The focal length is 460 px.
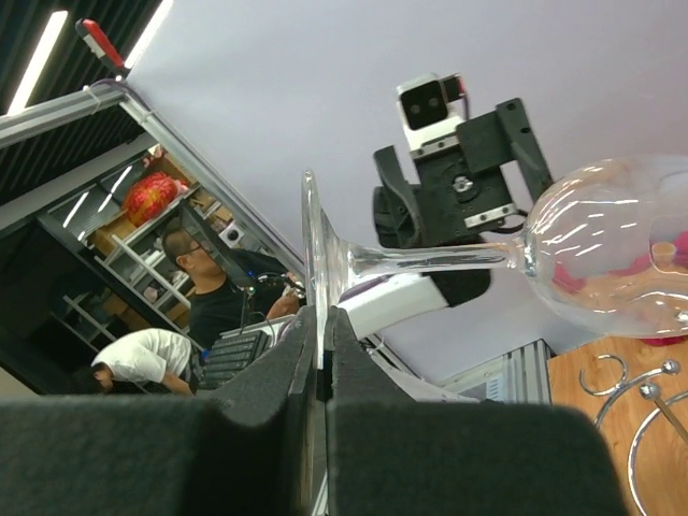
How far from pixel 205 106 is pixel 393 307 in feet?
1.817

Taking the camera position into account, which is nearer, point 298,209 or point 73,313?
point 298,209

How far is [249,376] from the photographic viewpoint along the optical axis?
3.42 inches

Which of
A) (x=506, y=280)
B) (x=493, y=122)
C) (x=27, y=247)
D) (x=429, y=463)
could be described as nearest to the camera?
(x=429, y=463)

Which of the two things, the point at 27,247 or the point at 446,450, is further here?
the point at 27,247

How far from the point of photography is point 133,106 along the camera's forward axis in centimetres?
87.1

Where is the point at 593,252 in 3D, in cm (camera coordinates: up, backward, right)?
(0.2, -15.6, 8.5)

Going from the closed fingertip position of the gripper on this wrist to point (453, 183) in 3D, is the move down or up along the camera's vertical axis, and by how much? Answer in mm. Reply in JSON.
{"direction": "up", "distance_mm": 88}

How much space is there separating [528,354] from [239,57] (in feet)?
2.581

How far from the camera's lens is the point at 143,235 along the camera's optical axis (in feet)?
13.549

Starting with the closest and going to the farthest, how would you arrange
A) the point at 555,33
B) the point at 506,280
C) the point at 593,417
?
the point at 555,33, the point at 593,417, the point at 506,280

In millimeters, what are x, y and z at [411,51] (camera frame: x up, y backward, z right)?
(322, -716, 104)

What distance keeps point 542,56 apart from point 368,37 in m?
0.262

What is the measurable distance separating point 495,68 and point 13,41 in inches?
108.92

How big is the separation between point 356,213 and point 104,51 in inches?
21.83

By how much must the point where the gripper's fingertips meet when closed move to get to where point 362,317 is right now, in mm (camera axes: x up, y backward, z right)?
(-57, -440, 30)

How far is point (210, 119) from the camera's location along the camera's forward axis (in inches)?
34.40

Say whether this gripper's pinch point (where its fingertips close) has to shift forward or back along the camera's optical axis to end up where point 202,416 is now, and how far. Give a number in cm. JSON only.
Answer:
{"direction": "back", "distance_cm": 11.4}

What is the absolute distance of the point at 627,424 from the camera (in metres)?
0.673

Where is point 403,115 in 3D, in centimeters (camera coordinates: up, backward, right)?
(13.8, -44.8, 5.8)

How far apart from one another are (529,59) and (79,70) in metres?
3.419

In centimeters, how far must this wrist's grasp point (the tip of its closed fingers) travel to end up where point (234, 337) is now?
95.8

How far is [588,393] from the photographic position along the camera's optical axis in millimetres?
760

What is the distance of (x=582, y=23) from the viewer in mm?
637

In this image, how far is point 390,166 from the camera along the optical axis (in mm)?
415

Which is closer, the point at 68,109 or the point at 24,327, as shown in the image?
the point at 68,109

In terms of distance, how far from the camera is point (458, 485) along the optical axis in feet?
0.098
